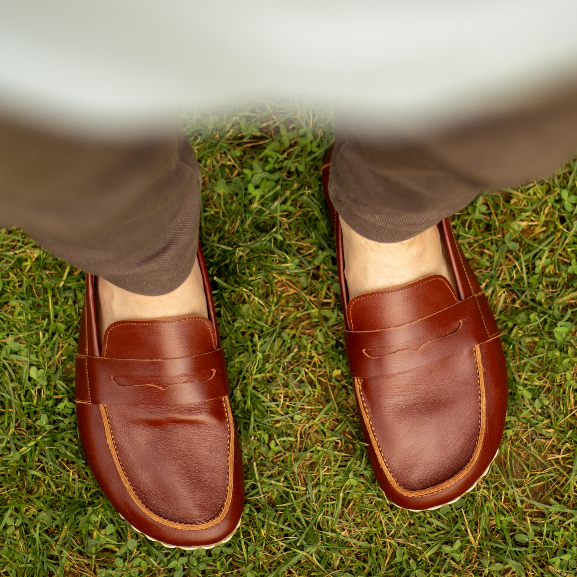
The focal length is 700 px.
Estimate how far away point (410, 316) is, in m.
0.450
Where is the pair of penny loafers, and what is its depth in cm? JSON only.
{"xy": [197, 430], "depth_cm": 46.4}
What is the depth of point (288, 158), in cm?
52.9
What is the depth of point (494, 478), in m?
0.510
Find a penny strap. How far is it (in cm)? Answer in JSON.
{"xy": [421, 338], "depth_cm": 45.0}
